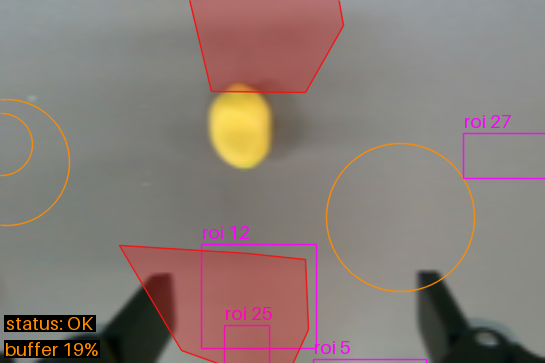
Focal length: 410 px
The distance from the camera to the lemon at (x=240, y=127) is 42 centimetres.
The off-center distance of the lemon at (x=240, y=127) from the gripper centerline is 7 centimetres to the left.
